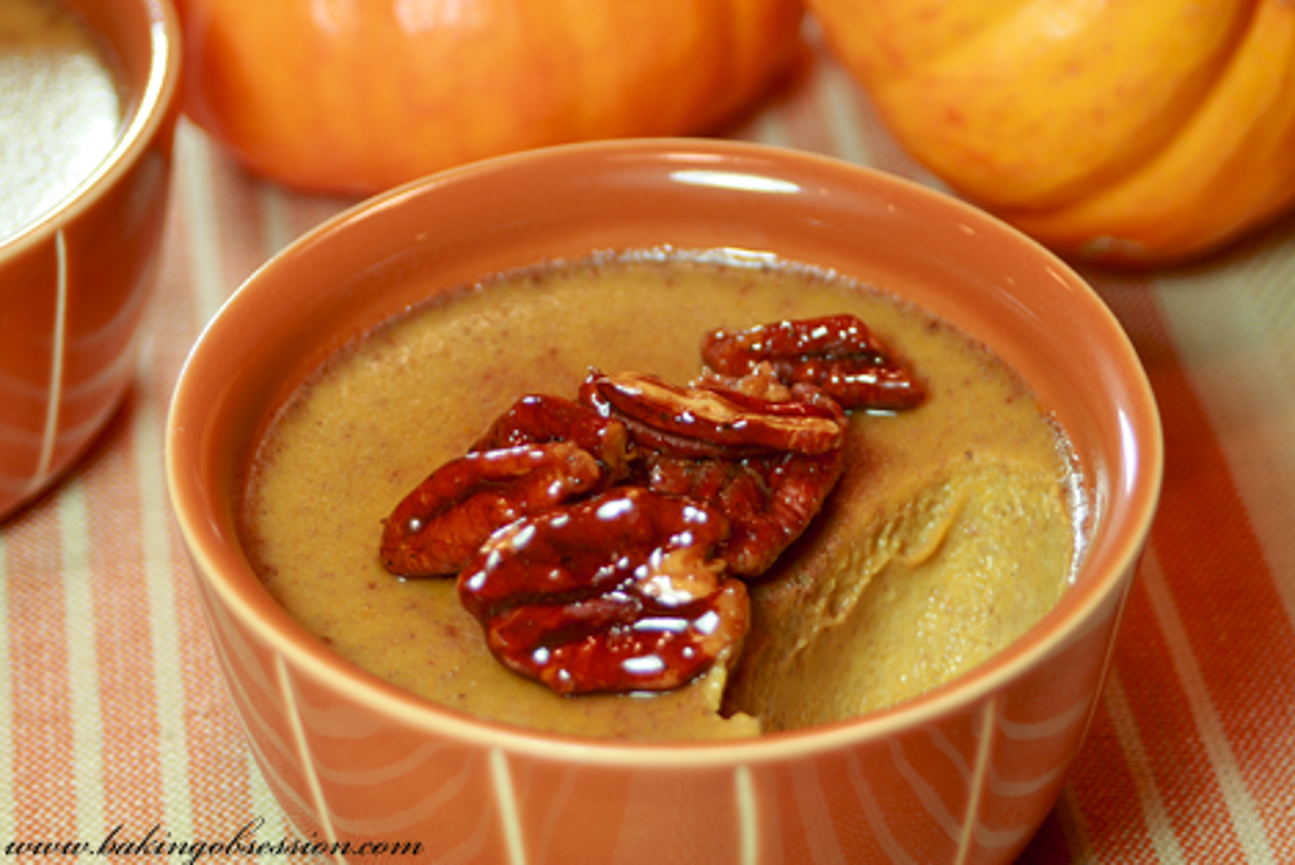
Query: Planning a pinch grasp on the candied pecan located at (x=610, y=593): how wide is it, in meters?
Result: 0.018 meters
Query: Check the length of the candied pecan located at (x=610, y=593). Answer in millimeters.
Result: 25 millimeters
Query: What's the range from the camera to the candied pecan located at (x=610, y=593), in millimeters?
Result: 200 millimeters
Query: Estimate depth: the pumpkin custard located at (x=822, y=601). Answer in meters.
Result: 0.211 meters
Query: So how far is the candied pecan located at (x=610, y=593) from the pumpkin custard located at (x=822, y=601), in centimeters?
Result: 2.3 centimeters
